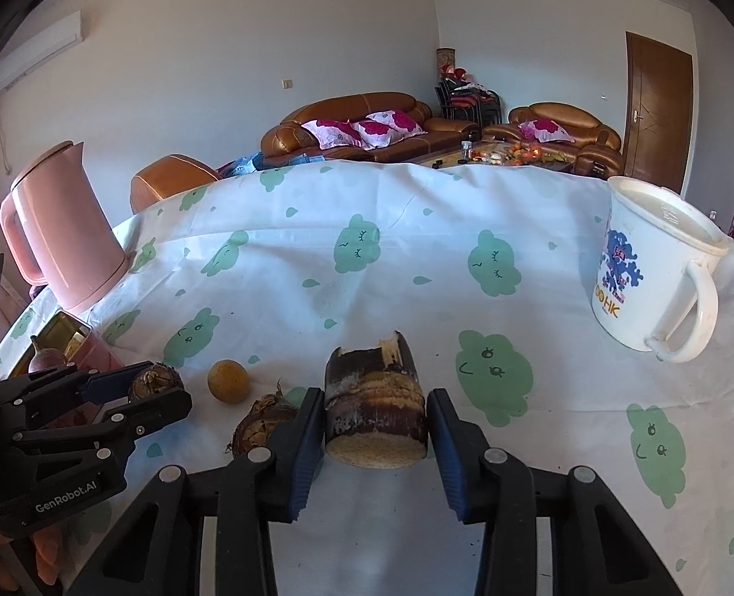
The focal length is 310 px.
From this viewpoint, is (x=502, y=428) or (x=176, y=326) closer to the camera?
(x=502, y=428)

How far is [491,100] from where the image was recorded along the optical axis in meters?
3.02

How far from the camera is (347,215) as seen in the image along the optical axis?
290 millimetres

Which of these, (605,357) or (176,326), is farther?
(176,326)

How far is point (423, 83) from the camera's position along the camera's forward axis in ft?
10.80

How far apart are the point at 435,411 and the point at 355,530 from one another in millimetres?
66

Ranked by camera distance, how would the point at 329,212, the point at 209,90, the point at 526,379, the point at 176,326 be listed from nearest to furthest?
1. the point at 526,379
2. the point at 176,326
3. the point at 329,212
4. the point at 209,90

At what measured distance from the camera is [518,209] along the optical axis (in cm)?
23.9

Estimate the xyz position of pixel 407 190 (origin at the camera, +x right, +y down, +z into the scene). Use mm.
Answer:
(37, -100, 274)

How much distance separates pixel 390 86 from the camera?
2.98 m

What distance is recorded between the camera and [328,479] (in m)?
0.12

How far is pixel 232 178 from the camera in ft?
1.15

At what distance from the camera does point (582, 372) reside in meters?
0.15

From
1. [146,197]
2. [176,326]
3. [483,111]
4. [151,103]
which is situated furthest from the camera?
[483,111]

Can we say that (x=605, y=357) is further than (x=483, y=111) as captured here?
No

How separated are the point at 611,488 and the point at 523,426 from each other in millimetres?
61

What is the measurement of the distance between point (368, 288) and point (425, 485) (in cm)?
14.6

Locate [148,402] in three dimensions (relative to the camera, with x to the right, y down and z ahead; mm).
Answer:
(-110, 50, 119)

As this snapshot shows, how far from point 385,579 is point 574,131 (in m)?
3.62

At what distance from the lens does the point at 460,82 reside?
3.03 meters

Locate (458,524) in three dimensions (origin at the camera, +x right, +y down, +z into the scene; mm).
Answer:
(38, 94, 99)

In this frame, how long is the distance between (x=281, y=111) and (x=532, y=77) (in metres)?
2.98

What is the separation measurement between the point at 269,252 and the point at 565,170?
2032 millimetres
